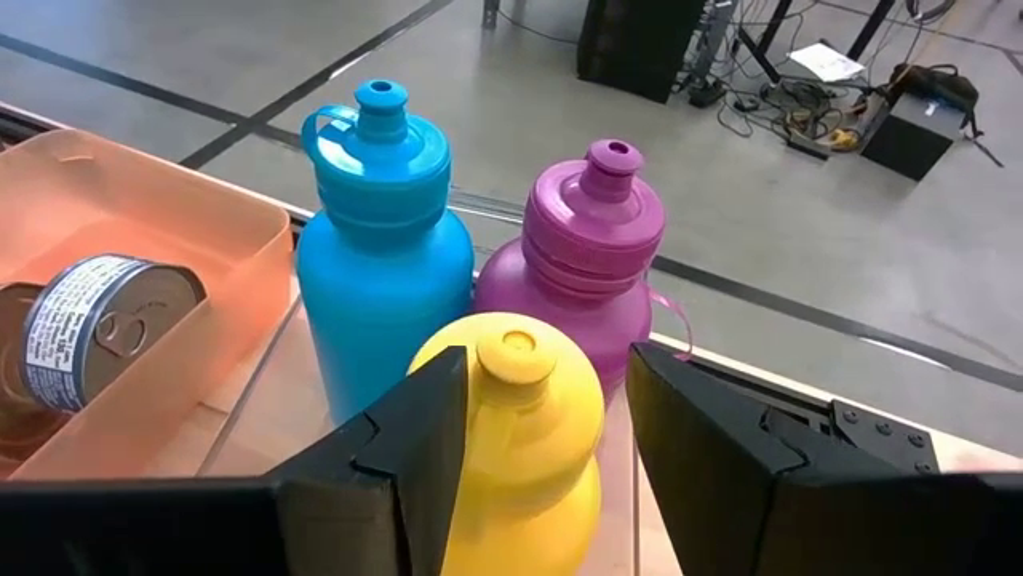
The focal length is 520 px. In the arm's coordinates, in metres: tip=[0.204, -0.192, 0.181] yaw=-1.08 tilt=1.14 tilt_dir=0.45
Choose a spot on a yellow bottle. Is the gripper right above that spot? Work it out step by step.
Yellow bottle: at (510, 432)
Spot straight below the gripper: (559, 371)
Gap right in the picture ≈ -0.009 m
Gap up in the picture ≈ -0.011 m
Picture right, in the arm's axes = (cos(yaw), sin(yaw)) = (cos(-1.08), sin(-1.08)) = (0.471, -0.882)
Picture up, in the arm's axes = (-sin(yaw), cos(yaw)) = (0.882, 0.471)
Move = gap right × picture right + gap up × picture up = -0.009 × (0.471, -0.882) + (-0.011) × (0.882, 0.471) = (-0.014, 0.003) m
Target = tip + move = (0.204, -0.192) + (-0.014, 0.003) = (0.190, -0.189) m
Distance to move = √((-0.014)² + 0.003²) = 0.014 m
Lined up (within 0.02 m)? 0.014 < 0.02, so yes
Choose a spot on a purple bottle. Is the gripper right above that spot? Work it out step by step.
Purple bottle: at (579, 255)
Spot straight below the gripper: (559, 371)
Gap right in the picture ≈ 0.014 m
Gap up in the picture ≈ 0.060 m
Picture right, in the arm's axes = (cos(yaw), sin(yaw)) = (cos(-1.08), sin(-1.08)) = (0.471, -0.882)
Picture up, in the arm's axes = (-sin(yaw), cos(yaw)) = (0.882, 0.471)
Move = gap right × picture right + gap up × picture up = 0.014 × (0.471, -0.882) + 0.060 × (0.882, 0.471) = (0.060, 0.016) m
Target = tip + move = (0.204, -0.192) + (0.060, 0.016) = (0.264, -0.176) m
Distance to move = √(0.060² + 0.016²) = 0.062 m
Lined up (within 0.02 m)? 0.062 ≥ 0.02, so no
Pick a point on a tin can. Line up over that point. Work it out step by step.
Tin can: at (91, 314)
Spot straight below the gripper: (559, 371)
Gap right in the picture ≈ -0.188 m
Gap up in the picture ≈ 0.086 m
Picture right, in the arm's axes = (cos(yaw), sin(yaw)) = (cos(-1.08), sin(-1.08)) = (0.471, -0.882)
Picture up, in the arm's axes = (-sin(yaw), cos(yaw)) = (0.882, 0.471)
Move = gap right × picture right + gap up × picture up = -0.188 × (0.471, -0.882) + 0.086 × (0.882, 0.471) = (-0.013, 0.206) m
Target = tip + move = (0.204, -0.192) + (-0.013, 0.206) = (0.191, 0.014) m
Distance to move = √((-0.013)² + 0.206²) = 0.206 m
Lined up to begin with (within 0.02 m)? 0.206 ≥ 0.02, so no
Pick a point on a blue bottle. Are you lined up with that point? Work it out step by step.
Blue bottle: at (384, 263)
Spot straight below the gripper: (559, 371)
Gap right in the picture ≈ -0.053 m
Gap up in the picture ≈ 0.077 m
Picture right, in the arm's axes = (cos(yaw), sin(yaw)) = (cos(-1.08), sin(-1.08)) = (0.471, -0.882)
Picture up, in the arm's axes = (-sin(yaw), cos(yaw)) = (0.882, 0.471)
Move = gap right × picture right + gap up × picture up = -0.053 × (0.471, -0.882) + 0.077 × (0.882, 0.471) = (0.043, 0.083) m
Target = tip + move = (0.204, -0.192) + (0.043, 0.083) = (0.247, -0.109) m
Distance to move = √(0.043² + 0.083²) = 0.093 m
Lined up (within 0.02 m)? 0.093 ≥ 0.02, so no
